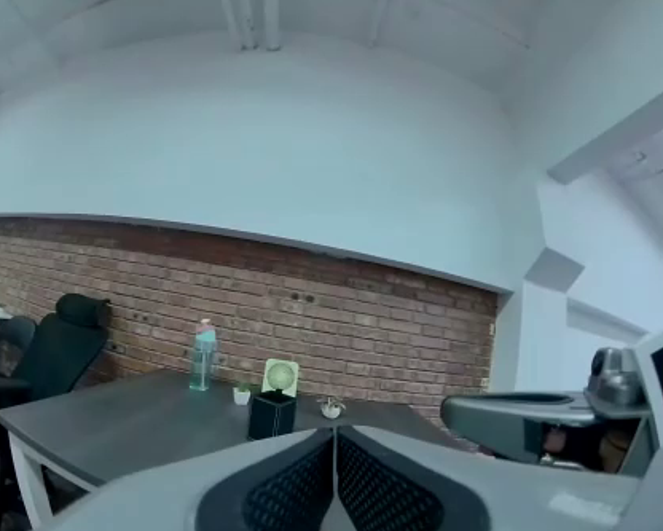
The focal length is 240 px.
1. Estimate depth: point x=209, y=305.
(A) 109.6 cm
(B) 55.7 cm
A
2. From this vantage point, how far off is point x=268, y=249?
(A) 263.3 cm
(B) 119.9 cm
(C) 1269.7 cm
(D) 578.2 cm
B
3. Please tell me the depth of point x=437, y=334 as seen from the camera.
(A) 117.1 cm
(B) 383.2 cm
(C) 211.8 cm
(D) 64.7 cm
A
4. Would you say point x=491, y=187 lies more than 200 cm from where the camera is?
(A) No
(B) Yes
A
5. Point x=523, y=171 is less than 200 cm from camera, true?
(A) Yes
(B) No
A
